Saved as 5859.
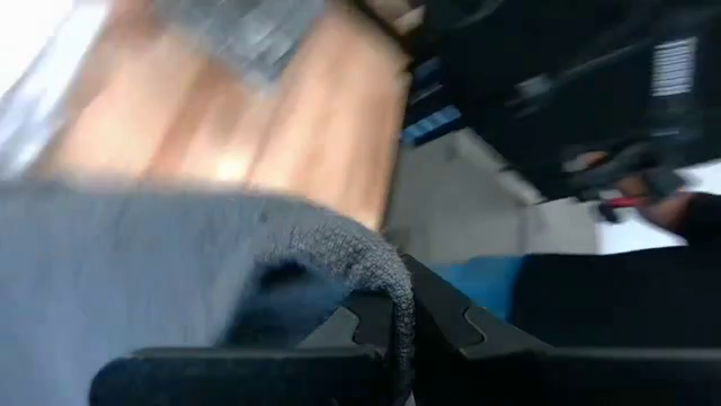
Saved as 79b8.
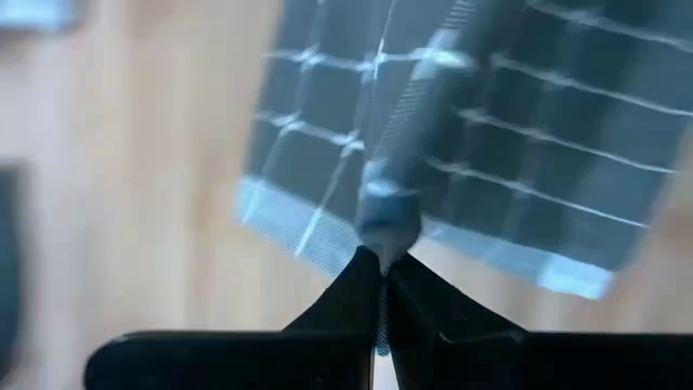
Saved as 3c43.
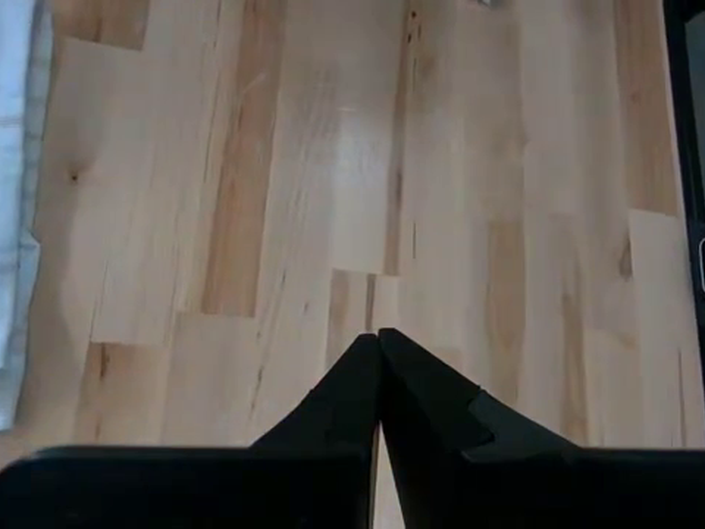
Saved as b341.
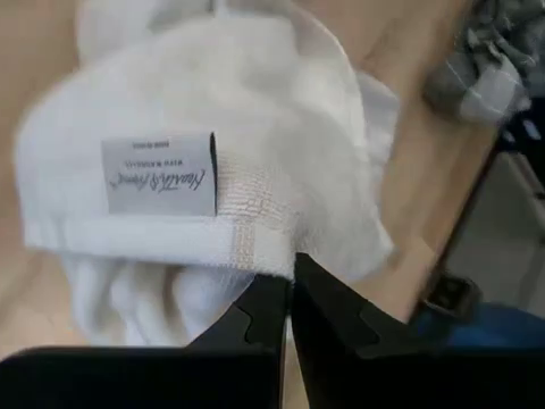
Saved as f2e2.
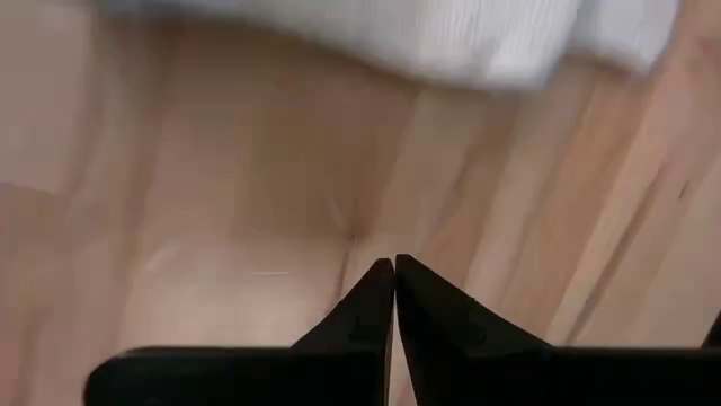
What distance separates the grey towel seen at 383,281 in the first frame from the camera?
around 8.0 centimetres
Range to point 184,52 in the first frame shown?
around 49.0 centimetres
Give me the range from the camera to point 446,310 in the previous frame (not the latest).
around 40.9 centimetres
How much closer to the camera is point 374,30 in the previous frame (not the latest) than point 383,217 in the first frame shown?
30.7 centimetres
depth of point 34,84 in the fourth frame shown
around 22.0 centimetres
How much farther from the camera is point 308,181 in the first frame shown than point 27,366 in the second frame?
34.2 centimetres
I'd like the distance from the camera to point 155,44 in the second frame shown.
around 19.1 centimetres
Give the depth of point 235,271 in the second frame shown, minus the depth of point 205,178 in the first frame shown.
-25.2 centimetres
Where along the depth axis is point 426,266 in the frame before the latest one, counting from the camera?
around 44.2 centimetres
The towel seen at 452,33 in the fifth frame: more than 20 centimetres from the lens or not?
no
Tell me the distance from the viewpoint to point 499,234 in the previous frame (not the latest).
around 169.2 centimetres
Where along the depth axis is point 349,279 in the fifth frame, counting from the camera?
around 11.6 centimetres
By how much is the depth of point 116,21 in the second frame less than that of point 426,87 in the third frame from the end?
14.1 centimetres
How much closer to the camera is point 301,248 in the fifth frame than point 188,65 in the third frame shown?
18.2 centimetres
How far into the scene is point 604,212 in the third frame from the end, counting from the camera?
around 34.8 centimetres
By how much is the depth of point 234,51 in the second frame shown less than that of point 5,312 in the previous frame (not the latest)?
3.0 centimetres
